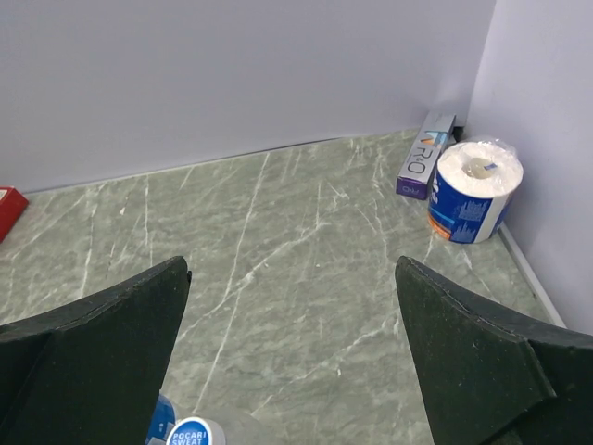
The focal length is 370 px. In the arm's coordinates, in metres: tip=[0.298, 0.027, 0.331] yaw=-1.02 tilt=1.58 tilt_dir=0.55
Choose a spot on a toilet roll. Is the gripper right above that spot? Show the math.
Toilet roll: at (473, 191)
Going straight down, the gripper lands at: (344, 427)
Offset right in the picture ≈ 0.182 m
Offset up in the picture ≈ 0.238 m
Picture right, in the arm's axes = (cos(yaw), sin(yaw)) = (cos(-1.02), sin(-1.02)) = (0.523, -0.852)
Picture up, in the arm's axes = (-sin(yaw), cos(yaw)) = (0.852, 0.523)
Move = offset right × picture right + offset up × picture up = 0.182 × (0.523, -0.852) + 0.238 × (0.852, 0.523) = (0.298, -0.031) m
Goal = tip + move = (0.298, 0.027) + (0.298, -0.031) = (0.596, -0.004) m
Length of the move = √(0.298² + (-0.031)²) = 0.300 m
Lined up (within 0.02 m)? 0.300 ≥ 0.02, so no
